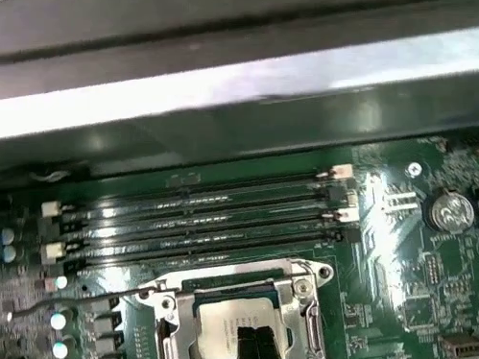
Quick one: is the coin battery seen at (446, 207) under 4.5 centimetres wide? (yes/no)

yes

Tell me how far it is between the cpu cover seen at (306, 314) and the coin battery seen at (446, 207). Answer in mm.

88 millimetres

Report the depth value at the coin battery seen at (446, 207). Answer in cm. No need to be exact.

19 centimetres

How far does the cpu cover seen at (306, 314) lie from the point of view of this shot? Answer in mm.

190 millimetres

